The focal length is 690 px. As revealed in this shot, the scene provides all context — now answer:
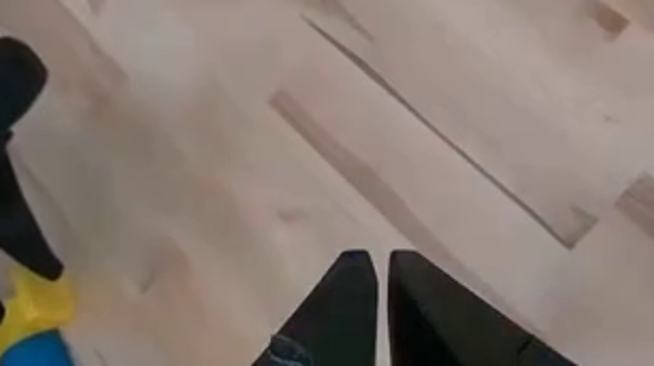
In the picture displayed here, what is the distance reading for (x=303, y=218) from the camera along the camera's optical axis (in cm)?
33.4

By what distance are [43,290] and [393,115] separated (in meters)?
0.213

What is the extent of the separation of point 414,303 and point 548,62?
0.233 meters

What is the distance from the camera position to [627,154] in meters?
0.277

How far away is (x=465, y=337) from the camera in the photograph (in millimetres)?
75

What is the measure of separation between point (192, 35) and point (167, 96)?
36 millimetres

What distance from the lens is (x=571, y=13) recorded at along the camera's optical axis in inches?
11.47

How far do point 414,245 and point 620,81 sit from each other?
11.1 centimetres

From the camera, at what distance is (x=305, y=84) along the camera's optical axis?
1.120 ft

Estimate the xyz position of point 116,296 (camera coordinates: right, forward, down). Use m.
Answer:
(-0.114, 0.376, 0.062)

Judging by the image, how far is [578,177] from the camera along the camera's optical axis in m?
0.284

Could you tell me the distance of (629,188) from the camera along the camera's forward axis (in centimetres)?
27.5

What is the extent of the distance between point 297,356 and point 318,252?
10.20 inches

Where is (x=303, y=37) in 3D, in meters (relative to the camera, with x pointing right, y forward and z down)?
(-0.012, 0.345, -0.073)

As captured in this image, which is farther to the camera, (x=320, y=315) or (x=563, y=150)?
(x=563, y=150)

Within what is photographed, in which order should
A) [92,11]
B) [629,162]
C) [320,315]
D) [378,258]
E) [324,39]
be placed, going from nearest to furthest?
[320,315] < [629,162] < [378,258] < [324,39] < [92,11]

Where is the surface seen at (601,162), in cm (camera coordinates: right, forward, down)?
(11.2, 28.0, -0.8)

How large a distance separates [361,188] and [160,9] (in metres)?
0.160

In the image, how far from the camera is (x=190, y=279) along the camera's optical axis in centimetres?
35.7

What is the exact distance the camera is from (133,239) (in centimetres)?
37.5

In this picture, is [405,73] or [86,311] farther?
[86,311]

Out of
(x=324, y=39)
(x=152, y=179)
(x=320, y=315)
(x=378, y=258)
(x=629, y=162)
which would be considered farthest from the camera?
(x=152, y=179)

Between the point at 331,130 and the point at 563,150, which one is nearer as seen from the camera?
the point at 563,150
